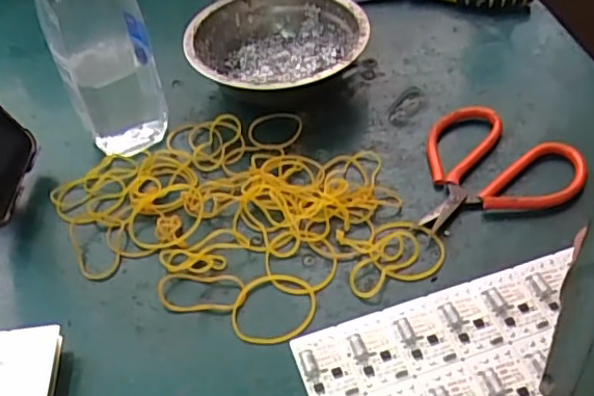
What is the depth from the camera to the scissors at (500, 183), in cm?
37.0
